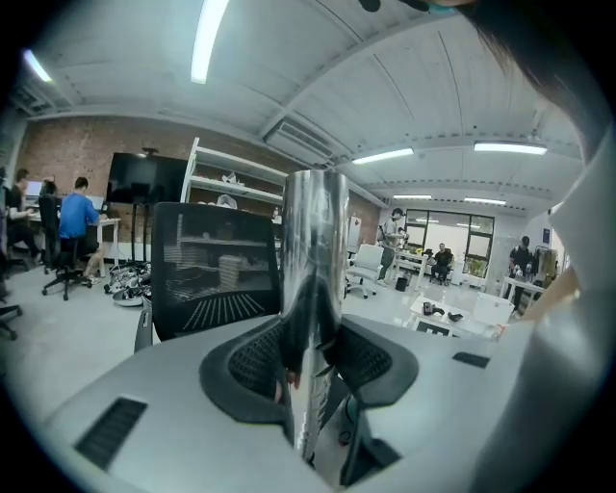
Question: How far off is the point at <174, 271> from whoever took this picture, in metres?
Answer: 0.37

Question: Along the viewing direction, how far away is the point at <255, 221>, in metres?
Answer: 0.65

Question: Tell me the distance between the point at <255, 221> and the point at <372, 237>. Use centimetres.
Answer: 663

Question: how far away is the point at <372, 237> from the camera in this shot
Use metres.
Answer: 6.44

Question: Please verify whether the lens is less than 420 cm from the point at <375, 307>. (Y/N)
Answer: Y

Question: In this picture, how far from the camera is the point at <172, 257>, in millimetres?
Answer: 376

